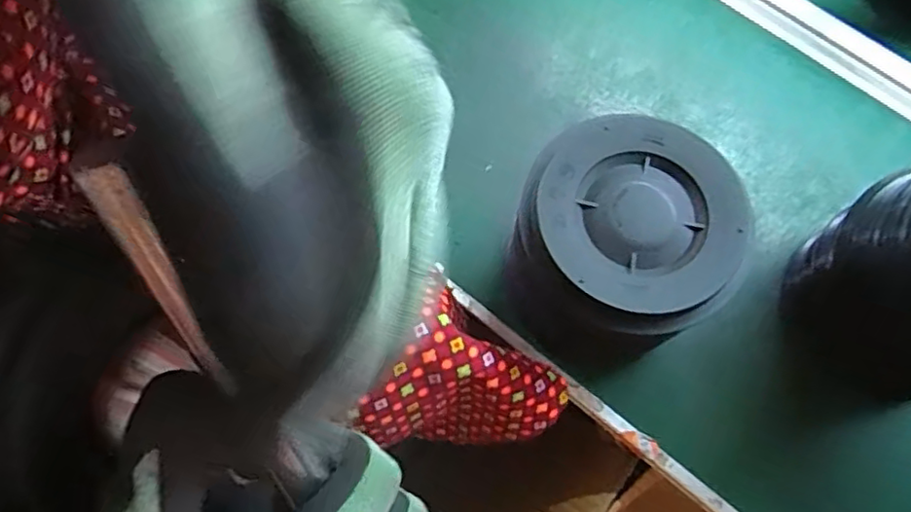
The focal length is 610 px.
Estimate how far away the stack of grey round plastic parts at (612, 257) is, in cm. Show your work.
Endpoints: (614, 114), (616, 367)
Physical span: about 15.5 cm
Apparent span = sqrt((616 - 614)^2 + (367 - 114)^2) = 253 px
Depth = focal length * physical span / apparent span = 610 * 15.5 / 253 = 37.4 cm
